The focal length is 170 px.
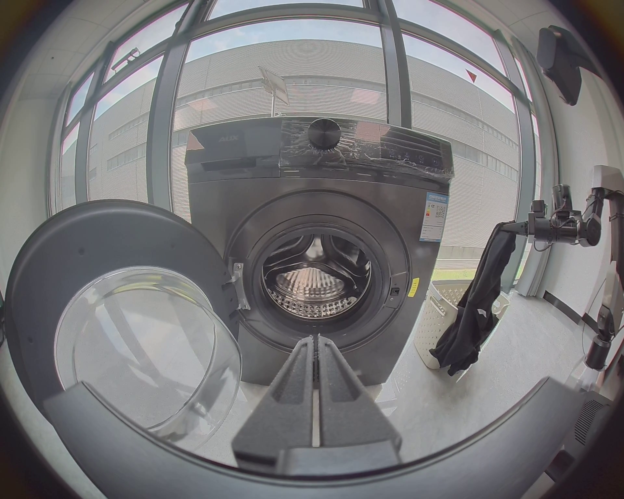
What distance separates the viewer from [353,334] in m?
0.429

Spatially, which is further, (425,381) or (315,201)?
(425,381)

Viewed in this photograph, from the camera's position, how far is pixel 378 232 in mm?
340

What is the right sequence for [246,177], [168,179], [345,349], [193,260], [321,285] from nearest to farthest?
[193,260] → [246,177] → [345,349] → [321,285] → [168,179]

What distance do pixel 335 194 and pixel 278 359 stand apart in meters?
0.484

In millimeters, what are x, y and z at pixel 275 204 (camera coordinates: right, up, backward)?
(-70, 87, -317)

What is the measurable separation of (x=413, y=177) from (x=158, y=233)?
44.3 cm

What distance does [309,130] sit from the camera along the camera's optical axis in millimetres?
258

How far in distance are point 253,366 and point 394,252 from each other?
0.547 metres

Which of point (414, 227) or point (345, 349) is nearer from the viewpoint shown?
point (414, 227)

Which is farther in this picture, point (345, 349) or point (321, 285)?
point (321, 285)

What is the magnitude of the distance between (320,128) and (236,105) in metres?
0.929

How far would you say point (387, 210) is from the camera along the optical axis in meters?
0.317

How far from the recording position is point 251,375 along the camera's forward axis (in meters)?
0.493

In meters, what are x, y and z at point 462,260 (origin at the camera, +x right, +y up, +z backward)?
(1.174, -0.086, -1.034)

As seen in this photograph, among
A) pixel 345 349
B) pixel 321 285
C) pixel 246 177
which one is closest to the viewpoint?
pixel 246 177

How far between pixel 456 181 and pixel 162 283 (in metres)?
1.479

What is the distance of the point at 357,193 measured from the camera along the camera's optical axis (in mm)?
308

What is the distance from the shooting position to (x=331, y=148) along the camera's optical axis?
27.1cm

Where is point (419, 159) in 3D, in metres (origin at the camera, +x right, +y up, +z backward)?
(0.216, 0.180, -0.274)

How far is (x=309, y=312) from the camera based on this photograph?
53.1cm

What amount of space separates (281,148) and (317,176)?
8.4 cm

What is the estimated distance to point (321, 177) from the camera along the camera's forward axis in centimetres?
29.7
